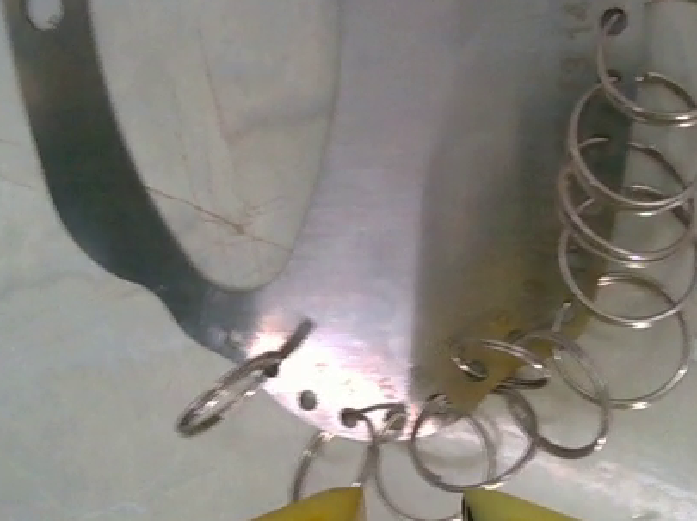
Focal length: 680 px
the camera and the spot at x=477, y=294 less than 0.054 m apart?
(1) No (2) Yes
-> 1
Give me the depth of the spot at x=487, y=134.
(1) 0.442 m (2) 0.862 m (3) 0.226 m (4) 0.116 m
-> 4
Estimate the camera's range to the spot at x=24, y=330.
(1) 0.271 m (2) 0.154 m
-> 2
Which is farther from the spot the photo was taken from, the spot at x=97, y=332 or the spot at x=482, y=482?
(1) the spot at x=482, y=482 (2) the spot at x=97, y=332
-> 2
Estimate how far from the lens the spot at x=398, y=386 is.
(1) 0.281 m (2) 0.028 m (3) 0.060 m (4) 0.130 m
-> 4
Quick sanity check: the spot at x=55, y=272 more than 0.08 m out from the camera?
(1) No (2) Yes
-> 2
